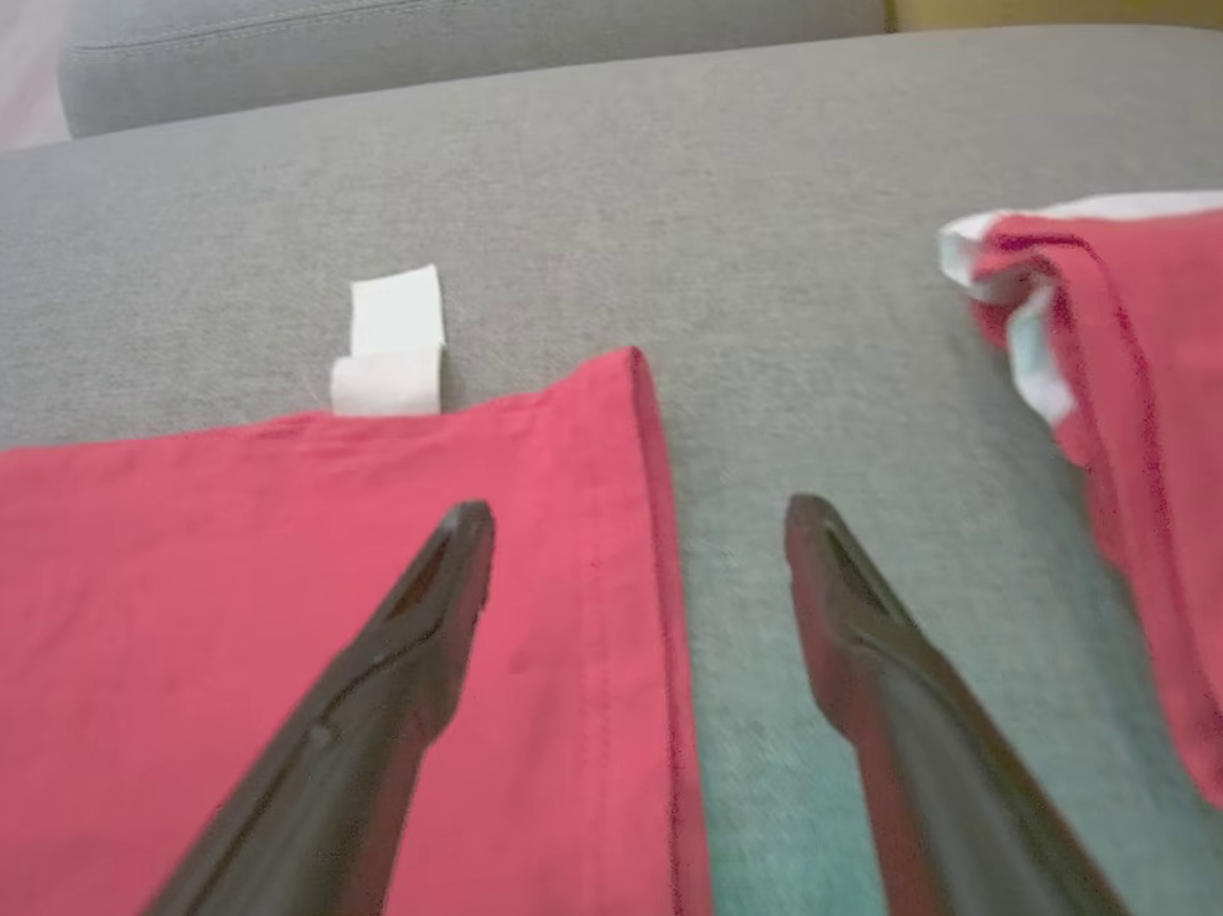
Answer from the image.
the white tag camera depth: 19.7 cm.
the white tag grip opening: 2.6 cm.
